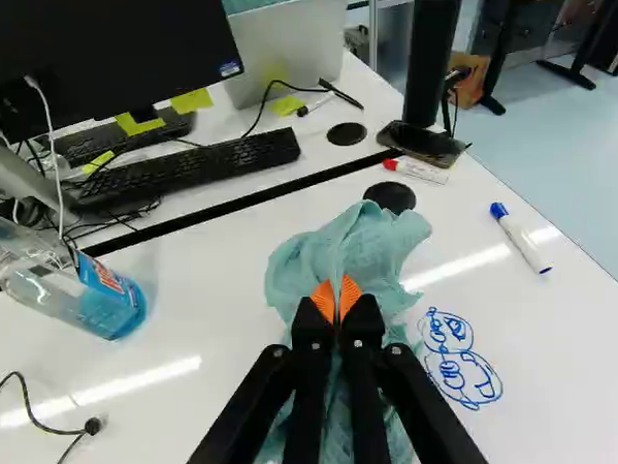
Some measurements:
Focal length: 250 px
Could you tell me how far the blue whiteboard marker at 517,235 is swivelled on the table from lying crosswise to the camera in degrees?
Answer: 82
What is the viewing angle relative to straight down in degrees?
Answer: 40
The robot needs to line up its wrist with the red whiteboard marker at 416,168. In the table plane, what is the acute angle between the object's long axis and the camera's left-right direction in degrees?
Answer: 34
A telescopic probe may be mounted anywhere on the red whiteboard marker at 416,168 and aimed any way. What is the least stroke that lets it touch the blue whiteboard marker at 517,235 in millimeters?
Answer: 84
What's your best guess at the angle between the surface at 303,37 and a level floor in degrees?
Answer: 69
